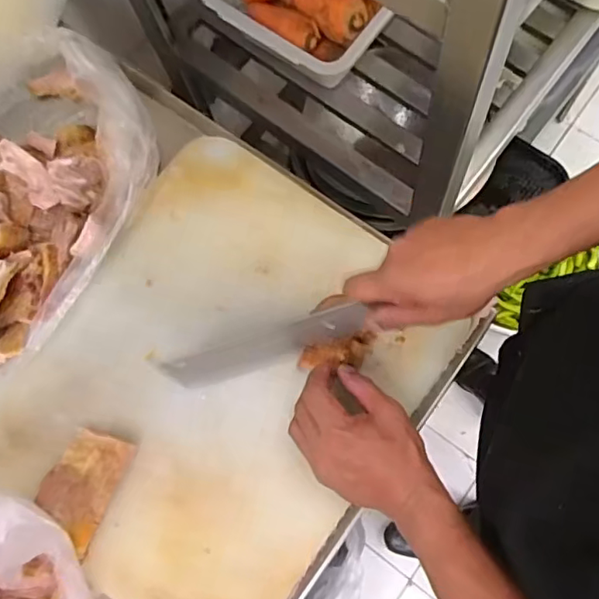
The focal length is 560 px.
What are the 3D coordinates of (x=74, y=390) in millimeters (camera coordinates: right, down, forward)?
(-203, 84, 538)

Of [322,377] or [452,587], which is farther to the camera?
[322,377]

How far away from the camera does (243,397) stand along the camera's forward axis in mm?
529

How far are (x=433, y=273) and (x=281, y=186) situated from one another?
227 mm

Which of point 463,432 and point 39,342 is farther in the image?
point 463,432

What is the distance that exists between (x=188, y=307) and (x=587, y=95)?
141.3 centimetres

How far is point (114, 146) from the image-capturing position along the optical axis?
56.4 cm

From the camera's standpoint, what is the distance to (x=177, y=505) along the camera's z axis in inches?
19.97

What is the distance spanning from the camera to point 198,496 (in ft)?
1.669

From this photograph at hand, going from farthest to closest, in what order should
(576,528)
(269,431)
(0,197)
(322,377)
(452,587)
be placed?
(0,197) → (269,431) → (322,377) → (452,587) → (576,528)

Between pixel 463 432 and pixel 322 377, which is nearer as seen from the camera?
pixel 322 377

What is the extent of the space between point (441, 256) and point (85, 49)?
402 mm

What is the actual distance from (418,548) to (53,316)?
1.234ft

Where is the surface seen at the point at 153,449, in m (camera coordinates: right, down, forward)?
(-0.129, 0.134, 0.519)

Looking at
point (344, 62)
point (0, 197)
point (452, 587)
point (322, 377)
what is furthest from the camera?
point (344, 62)

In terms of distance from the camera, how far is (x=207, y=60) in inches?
32.38

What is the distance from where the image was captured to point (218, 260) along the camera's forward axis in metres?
0.571

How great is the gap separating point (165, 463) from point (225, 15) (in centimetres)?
54.8

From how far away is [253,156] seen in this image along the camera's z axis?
0.595 meters

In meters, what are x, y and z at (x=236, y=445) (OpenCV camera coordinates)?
(-0.055, 0.134, 0.520)

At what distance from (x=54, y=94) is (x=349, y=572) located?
0.804 meters

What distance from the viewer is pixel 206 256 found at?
57.5 cm

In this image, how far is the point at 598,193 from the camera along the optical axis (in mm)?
366
